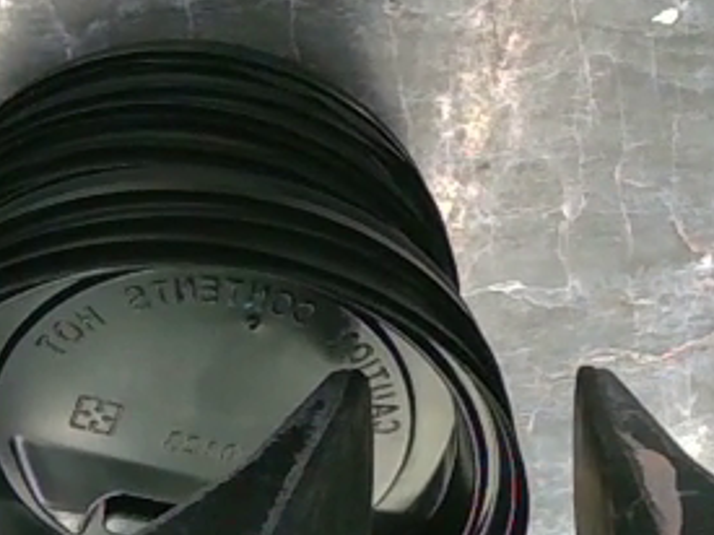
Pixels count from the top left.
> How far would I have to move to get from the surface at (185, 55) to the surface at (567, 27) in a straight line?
roughly 70 mm
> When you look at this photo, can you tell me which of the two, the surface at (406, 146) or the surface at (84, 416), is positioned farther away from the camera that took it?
the surface at (406, 146)
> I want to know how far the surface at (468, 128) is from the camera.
roughly 214 mm
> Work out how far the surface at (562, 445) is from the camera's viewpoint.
roughly 261 mm
